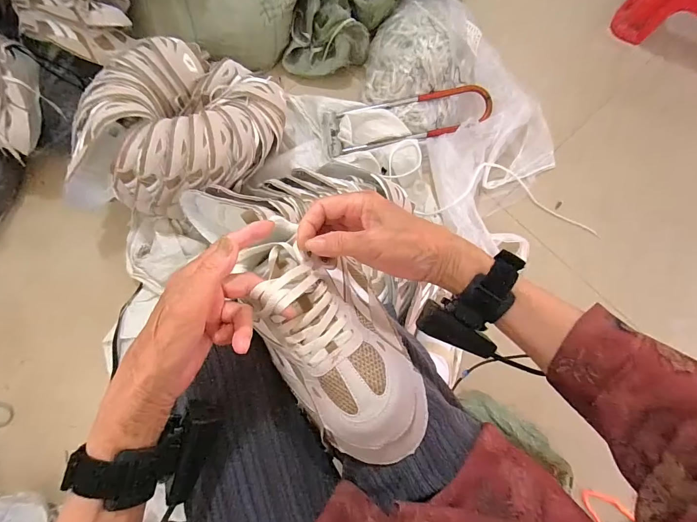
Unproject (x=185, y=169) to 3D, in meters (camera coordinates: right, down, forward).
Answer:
(-0.314, -0.177, 0.652)

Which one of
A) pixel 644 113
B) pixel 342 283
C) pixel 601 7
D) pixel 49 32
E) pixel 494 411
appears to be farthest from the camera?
pixel 601 7

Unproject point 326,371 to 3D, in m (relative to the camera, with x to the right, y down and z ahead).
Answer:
(-0.021, 0.101, 0.319)

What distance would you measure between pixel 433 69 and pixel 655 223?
0.631 meters

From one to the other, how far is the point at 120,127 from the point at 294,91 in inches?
15.90

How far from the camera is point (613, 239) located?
2.908ft

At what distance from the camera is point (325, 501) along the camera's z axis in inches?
13.45

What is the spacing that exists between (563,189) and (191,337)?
3.332ft

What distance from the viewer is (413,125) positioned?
2.634 ft

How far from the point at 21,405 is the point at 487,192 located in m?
1.124

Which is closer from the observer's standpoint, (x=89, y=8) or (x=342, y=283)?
(x=342, y=283)

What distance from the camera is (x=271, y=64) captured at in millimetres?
871

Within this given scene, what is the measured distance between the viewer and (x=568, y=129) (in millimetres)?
934

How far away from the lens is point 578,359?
26.3 centimetres

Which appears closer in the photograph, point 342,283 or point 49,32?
point 342,283

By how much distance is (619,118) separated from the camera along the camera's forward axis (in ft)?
2.817

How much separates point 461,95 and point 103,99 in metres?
0.764

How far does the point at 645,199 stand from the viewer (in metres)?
0.836

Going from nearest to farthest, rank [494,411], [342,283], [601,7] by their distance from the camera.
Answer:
[342,283] → [494,411] → [601,7]

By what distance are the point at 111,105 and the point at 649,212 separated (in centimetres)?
120.3

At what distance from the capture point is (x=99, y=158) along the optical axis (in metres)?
0.739

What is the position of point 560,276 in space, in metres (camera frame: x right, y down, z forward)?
(0.422, 0.029, 0.703)

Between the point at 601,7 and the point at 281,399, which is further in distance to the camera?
the point at 601,7
